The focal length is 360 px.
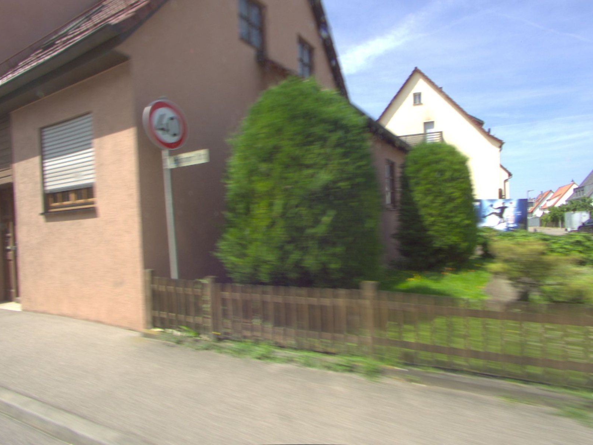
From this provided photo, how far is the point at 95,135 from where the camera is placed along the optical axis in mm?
5134

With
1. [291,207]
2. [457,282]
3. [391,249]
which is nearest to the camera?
[291,207]

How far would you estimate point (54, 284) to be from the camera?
578 cm

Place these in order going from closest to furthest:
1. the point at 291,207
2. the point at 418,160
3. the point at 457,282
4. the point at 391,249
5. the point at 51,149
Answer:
the point at 291,207 < the point at 51,149 < the point at 457,282 < the point at 418,160 < the point at 391,249

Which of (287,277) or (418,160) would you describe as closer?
(287,277)

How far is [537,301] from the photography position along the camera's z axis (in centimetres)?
529

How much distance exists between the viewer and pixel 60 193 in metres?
5.80

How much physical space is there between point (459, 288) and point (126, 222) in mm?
5132

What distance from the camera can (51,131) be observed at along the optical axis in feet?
19.3

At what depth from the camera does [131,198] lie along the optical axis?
475cm

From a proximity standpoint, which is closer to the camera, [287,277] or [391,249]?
[287,277]

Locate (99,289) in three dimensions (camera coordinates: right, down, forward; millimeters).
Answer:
(-2775, 908, 5151)

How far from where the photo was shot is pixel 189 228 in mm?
5391

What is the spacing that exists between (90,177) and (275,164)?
2928 mm

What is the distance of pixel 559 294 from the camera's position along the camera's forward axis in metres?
4.81

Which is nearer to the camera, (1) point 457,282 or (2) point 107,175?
(2) point 107,175

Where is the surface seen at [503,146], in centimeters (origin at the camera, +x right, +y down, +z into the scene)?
(1424, -503, 2492)

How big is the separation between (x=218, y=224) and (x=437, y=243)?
187 inches

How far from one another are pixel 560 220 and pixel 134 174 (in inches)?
2801

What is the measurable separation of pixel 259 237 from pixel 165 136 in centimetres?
170

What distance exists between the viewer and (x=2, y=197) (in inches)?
298

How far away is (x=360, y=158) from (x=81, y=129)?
4.09m

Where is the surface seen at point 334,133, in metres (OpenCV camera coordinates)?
(0.45, -1.01, 4.29)
